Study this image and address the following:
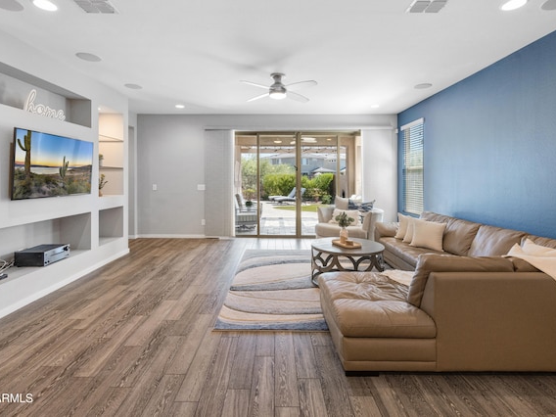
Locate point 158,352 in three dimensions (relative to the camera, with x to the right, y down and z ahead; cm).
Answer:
(-88, 106, 253)

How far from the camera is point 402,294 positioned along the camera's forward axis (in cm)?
267

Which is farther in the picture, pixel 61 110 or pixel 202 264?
pixel 202 264

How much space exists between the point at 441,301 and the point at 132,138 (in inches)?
279

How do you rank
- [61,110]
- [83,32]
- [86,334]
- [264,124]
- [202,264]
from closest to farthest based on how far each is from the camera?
[86,334] → [83,32] → [61,110] → [202,264] → [264,124]

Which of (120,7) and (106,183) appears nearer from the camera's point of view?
(120,7)

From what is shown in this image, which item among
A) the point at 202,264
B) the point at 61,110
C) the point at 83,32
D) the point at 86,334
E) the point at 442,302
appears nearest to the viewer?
the point at 442,302

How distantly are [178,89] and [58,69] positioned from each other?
1717 millimetres

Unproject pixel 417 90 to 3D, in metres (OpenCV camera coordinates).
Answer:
(2.22, -1.88, 5.49)

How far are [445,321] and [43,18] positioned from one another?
160 inches

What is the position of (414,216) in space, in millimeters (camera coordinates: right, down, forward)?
(2646, 162, 6691)

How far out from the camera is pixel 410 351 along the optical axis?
85.4 inches

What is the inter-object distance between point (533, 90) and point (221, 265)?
14.3ft

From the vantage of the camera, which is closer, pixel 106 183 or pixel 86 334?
pixel 86 334

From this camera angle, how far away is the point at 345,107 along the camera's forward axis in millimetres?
6707

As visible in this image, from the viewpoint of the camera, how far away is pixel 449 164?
529cm

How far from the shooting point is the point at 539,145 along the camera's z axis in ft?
11.5

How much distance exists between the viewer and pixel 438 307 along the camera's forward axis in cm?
216

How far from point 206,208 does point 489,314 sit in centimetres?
615

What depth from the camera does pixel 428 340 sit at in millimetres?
2169

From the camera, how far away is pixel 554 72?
332 centimetres

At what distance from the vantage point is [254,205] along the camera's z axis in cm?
787

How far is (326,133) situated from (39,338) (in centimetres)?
635
